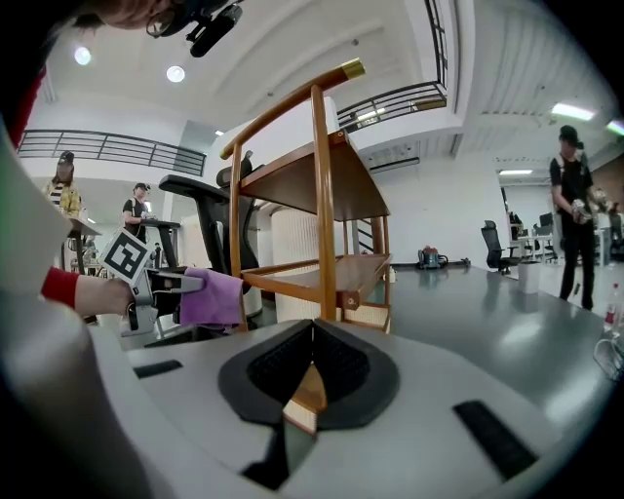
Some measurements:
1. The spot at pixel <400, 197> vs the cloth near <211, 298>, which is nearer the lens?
cloth near <211, 298>
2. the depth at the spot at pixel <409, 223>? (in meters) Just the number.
2.9
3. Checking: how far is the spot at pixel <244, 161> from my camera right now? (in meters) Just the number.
0.7
